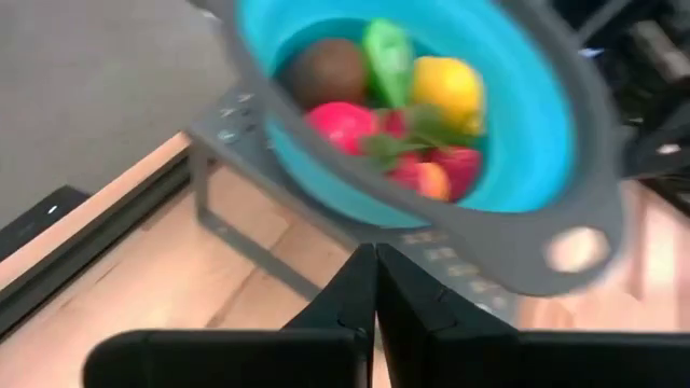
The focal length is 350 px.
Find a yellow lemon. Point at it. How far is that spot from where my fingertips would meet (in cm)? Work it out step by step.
Where the fingertips would meet: at (379, 258), depth ≈ 11.0 cm
Yellow lemon: at (446, 84), depth ≈ 21.1 cm
Forward = object depth - fingertip depth = 21.1 - 11.0 = 10.1 cm
Right of the fingertips ≈ 5.0 cm
Down from the fingertips ≈ -8.7 cm
Total distance = √(forward² + right² + down²) = √(10.1² + 5.0² + (-8.7)²) = 14.2 cm
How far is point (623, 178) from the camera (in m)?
0.221
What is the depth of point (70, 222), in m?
0.264
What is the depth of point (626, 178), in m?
0.222
